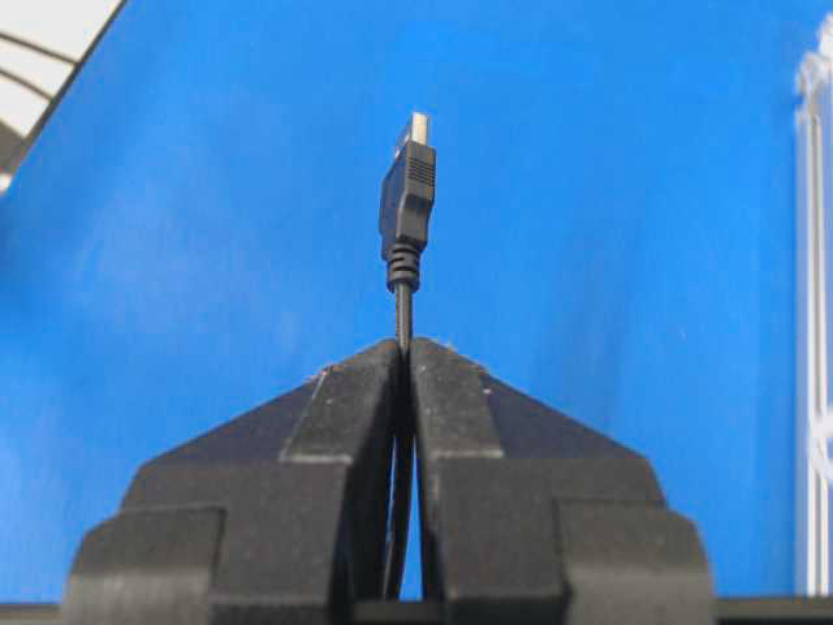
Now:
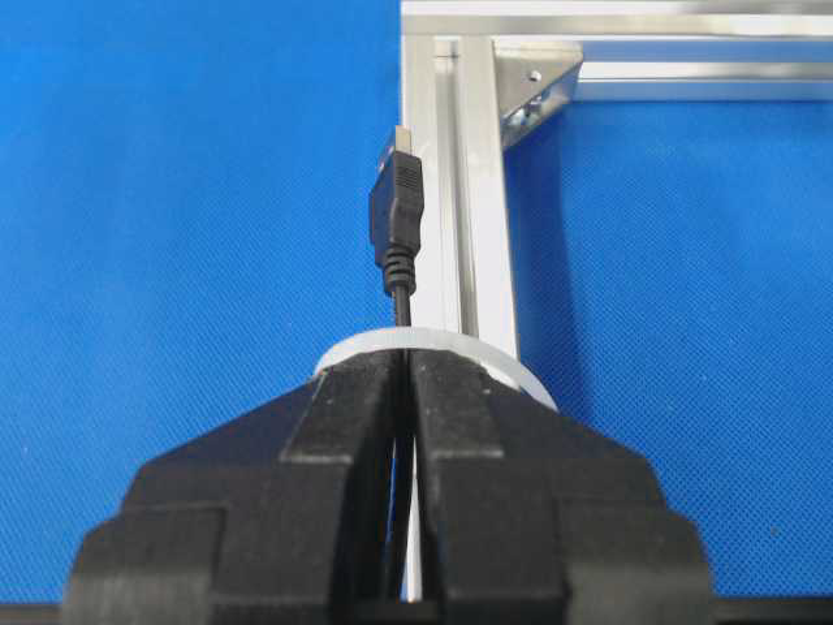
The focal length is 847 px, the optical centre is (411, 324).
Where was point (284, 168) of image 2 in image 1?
[679, 167]
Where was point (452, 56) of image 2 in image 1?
out of view
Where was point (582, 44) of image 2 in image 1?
out of view
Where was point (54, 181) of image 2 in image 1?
[453, 142]
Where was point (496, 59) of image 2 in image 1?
out of view
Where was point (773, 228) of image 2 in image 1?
out of view
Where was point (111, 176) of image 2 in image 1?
[508, 146]
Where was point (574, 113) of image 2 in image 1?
out of view
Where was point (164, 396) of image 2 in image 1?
[564, 372]
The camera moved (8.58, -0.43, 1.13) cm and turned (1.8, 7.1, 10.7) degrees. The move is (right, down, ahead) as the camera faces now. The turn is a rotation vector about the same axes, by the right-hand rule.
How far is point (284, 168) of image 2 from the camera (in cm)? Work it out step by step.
In image 1: (679, 167)
Lens distortion: small
With the camera's turn undone = (679, 167) rotated by (-1.8, -7.1, -10.7) degrees = (537, 163)
Disparity in x = 537 - 284 = 253 px
Pixels from centre = 537 - 411 = 126 px
Depth = (focal length · move right - pixels from centre · move ahead) / disparity = (847 · 8.58 - 126 · 1.13) / 253 = (7267.26 - 142.38) / 253 = 7124.88 / 253 = 28.2 cm
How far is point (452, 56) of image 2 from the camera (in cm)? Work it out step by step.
In image 1: out of view, so can't triangulate
Depth ≈ 27.6 cm
